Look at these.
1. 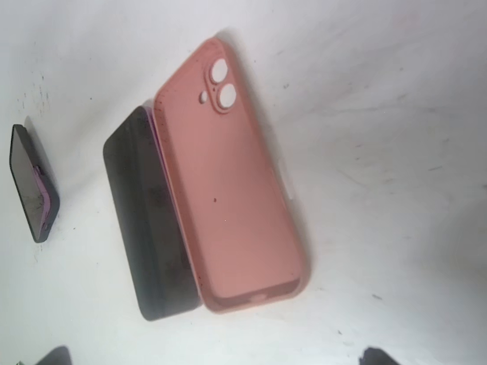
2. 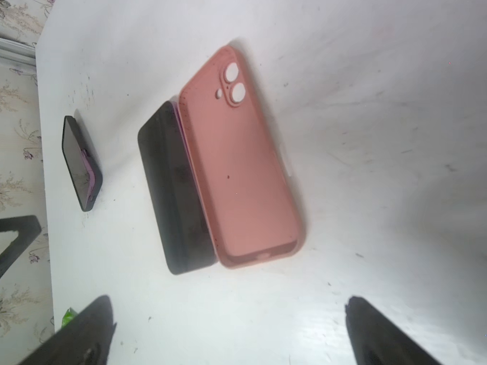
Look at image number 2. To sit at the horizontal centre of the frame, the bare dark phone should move right.
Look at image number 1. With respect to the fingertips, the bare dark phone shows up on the left side of the frame.
